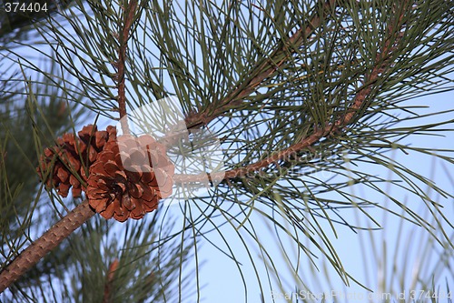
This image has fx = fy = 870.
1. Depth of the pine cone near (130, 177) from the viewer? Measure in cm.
62.4 cm.
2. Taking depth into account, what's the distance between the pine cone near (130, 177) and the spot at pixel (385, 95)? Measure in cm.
20.5 cm.
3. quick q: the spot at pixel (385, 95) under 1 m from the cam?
Yes.
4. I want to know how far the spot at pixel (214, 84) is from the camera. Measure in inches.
25.9 in.
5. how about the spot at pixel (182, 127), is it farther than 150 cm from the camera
No.
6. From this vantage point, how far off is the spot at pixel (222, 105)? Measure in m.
0.666 m.
